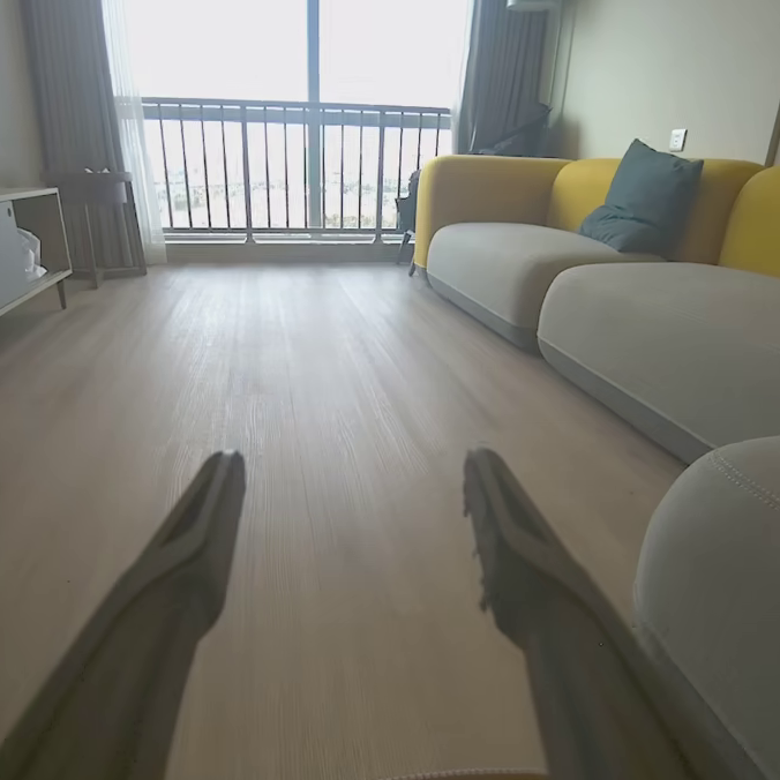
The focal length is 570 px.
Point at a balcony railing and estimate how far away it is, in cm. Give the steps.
Position in the image: (268, 165)
Edge pixels: (293, 235), (298, 103)
Span in the image = sqrt((298 - 293)^2 + (235 - 103)^2) = 132 px
Actual span: about 69.8 cm
Distance from the camera = focal length * actual span / span in the image = 570 * 69.8 / 132 = 301.4 cm
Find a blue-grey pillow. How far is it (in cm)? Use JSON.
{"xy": [637, 223], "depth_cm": 171.0}
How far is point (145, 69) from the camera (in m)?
2.880
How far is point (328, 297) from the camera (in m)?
2.473
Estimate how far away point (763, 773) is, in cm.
50.1
